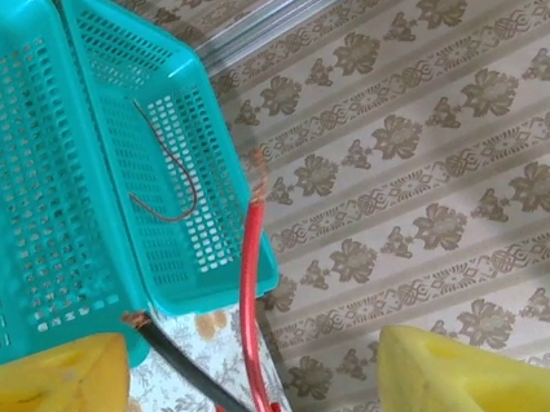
How far is the surface at (x=168, y=92) from where the picture was taken (centimeters)? Reply in plain English.
The surface at (x=168, y=92) sits 69.8 cm from the camera.
How far is the surface at (x=306, y=184) from where the picture was taken (centimeters)? Reply in plain English.
The surface at (x=306, y=184) sits 79.3 cm from the camera.
How far is the surface at (x=127, y=173) from where the picture was taken (centimeters)? Reply in plain English.
The surface at (x=127, y=173) sits 61.9 cm from the camera.
How far is the surface at (x=390, y=226) from where the picture was taken (centimeters)? Reply in plain English.
The surface at (x=390, y=226) sits 74.8 cm from the camera.
How far is the surface at (x=273, y=92) from where the picture was taken (centimeters)? Reply in plain English.
The surface at (x=273, y=92) sits 80.9 cm from the camera.
How far is the surface at (x=152, y=267) from where the picture was taken (centimeters)? Reply in plain English.
The surface at (x=152, y=267) sits 59.2 cm from the camera.
